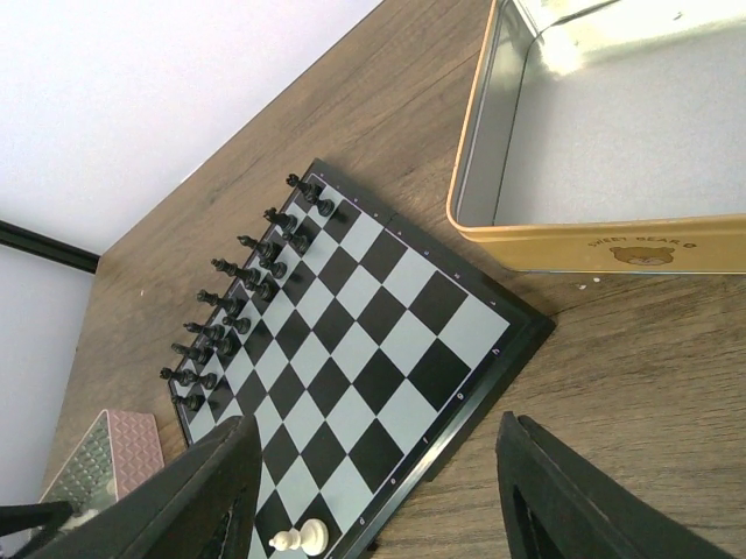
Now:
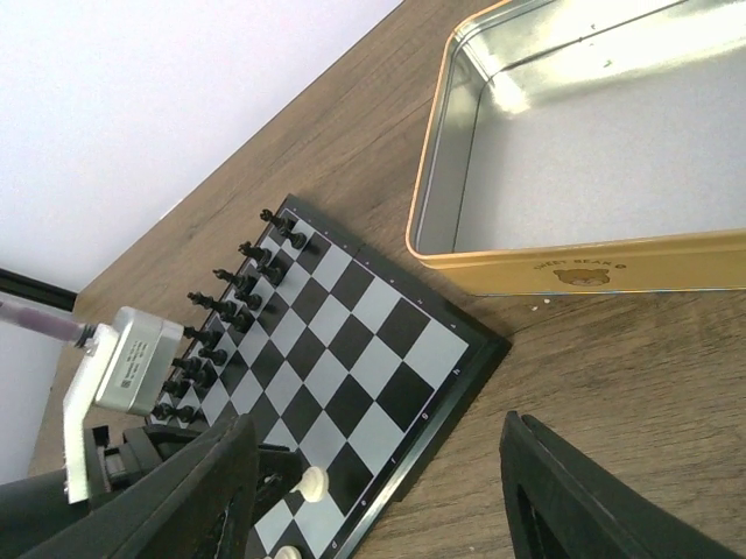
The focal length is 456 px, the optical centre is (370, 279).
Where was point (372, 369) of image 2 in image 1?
[404, 345]
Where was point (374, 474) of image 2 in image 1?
[405, 453]
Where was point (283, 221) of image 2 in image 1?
[310, 187]
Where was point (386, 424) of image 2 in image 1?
[418, 402]
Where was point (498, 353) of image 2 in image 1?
[541, 333]
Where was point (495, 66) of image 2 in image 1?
[547, 20]
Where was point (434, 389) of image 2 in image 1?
[470, 368]
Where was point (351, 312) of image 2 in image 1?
[382, 284]
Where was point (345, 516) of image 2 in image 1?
[374, 493]
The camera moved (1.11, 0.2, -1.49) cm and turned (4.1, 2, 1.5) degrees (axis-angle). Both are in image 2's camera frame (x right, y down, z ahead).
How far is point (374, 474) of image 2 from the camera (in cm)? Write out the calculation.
Match in image 1: (405, 453)
Lens distortion: small
Without the rotation = (405, 453) rotated by (-4.1, -2, -1.5) degrees = (395, 490)
Shift in x = 395 - 374 = 21 px
Pixels from centre = 395 - 370 = 25 px
Depth = (focal length * move right - pixels from centre * move ahead) / shift = (456 * 1.11 - 25 * (-1.49)) / 21 = (506.16 - (-37.25)) / 21 = 543.41 / 21 = 25.9 cm
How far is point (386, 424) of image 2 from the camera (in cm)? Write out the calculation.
Match in image 1: (418, 402)
Lens distortion: small
Without the rotation = (418, 402) rotated by (-4.1, -2, -1.5) degrees = (407, 436)
Shift in x = 407 - 386 = 21 px
Pixels from centre = 407 - 370 = 37 px
Depth = (focal length * move right - pixels from centre * move ahead) / shift = (456 * 1.11 - 37 * (-1.49)) / 21 = (506.16 - (-55.13)) / 21 = 561.29 / 21 = 26.7 cm
